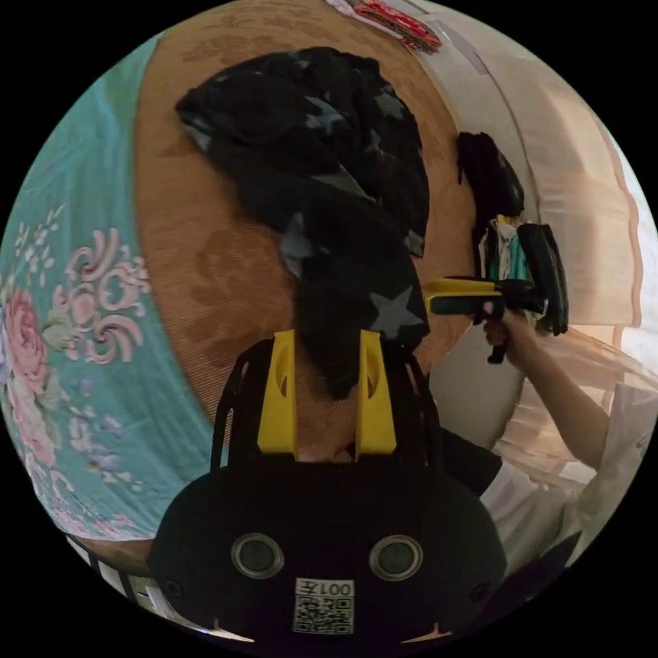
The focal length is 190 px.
I need to know: is the point at (213,205) over 8.3 cm from the camera? Return a boolean.
true
Distance of the point at (168,345) relative to the point at (256,290)?
approximately 10.7 cm
From this vantage point, how far off is the point at (219,295)?
approximately 17.3 cm
Where along the depth axis is the point at (168,345), counting from the camera?
approximately 14.9 cm
Find the distance between the point at (242,275) and the point at (219,295).
approximately 3.1 cm
What is the range offset of the point at (256,290) behind the point at (182,271)?
approximately 4.7 cm
